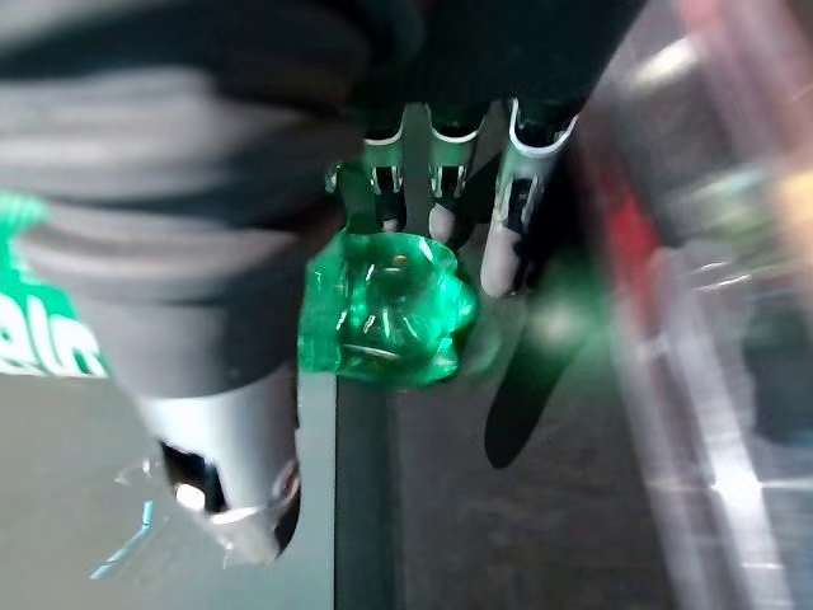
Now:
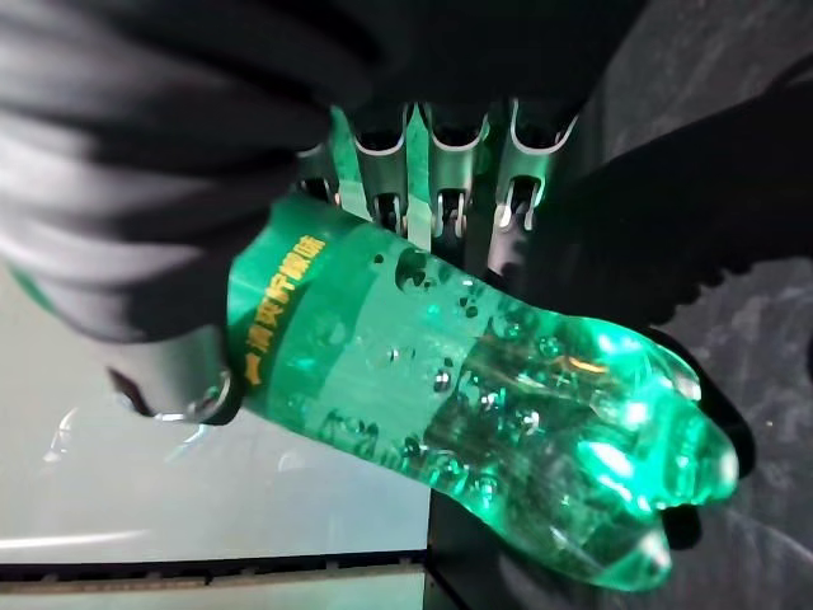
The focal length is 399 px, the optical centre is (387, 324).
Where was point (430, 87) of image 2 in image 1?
on the gripper
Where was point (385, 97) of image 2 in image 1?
on the gripper
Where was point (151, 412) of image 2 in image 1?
on the gripper
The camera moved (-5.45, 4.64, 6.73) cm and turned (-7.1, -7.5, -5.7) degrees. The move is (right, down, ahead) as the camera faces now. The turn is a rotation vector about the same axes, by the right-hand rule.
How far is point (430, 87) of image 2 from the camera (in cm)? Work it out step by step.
In image 1: it moves with the camera, so can't triangulate
Depth: about 6.5 cm
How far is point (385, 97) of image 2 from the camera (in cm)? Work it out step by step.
In image 1: it moves with the camera, so can't triangulate
Depth: about 6.5 cm
